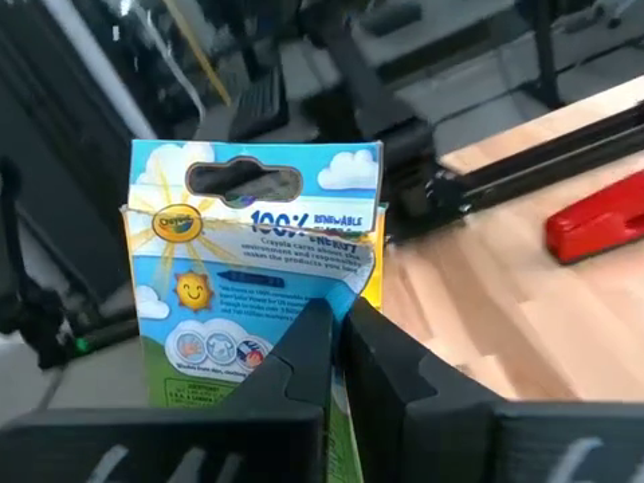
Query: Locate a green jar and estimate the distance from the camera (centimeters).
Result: not found
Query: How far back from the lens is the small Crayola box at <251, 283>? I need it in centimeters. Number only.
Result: 11.1
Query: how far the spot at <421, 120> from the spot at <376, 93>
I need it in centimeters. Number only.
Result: 6.6
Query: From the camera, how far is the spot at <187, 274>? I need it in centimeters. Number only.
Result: 11.4
